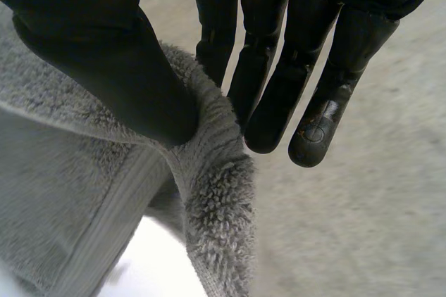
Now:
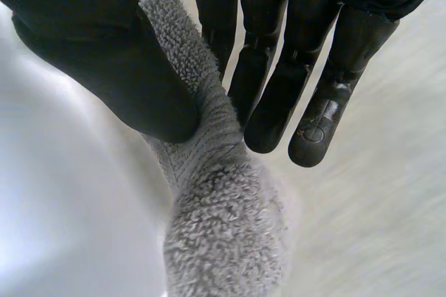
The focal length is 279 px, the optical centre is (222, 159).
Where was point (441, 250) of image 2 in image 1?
out of view
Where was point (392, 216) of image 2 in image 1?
[428, 242]
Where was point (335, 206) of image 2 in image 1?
[368, 231]
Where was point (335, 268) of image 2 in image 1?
[371, 292]
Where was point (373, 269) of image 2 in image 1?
[412, 295]
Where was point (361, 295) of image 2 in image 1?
out of view
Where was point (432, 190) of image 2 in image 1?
out of view
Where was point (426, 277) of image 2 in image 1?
out of view
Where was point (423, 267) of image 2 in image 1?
out of view
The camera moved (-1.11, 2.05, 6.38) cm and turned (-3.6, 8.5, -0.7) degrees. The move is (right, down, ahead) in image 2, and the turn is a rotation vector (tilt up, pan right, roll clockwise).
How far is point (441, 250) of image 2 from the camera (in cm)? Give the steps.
In image 1: out of view, so can't triangulate
Depth by eye ≈ 49.0 cm
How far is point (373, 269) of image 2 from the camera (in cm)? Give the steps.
In image 1: (412, 295)
Lens distortion: small
Without the rotation = (412, 295) rotated by (3.6, -8.5, 0.7) degrees = (351, 266)
Disparity in x = 351 − 373 = -22 px
Pixels from centre = 351 − 222 = 129 px
Depth = (focal length × move right − pixels from centre × move ahead) ÷ disparity = (279 × (-1.11) − 129 × 6.38) ÷ (-22) = (-309.69 − 823.02) ÷ (-22) = -1132.71 ÷ (-22) = 51.5 cm
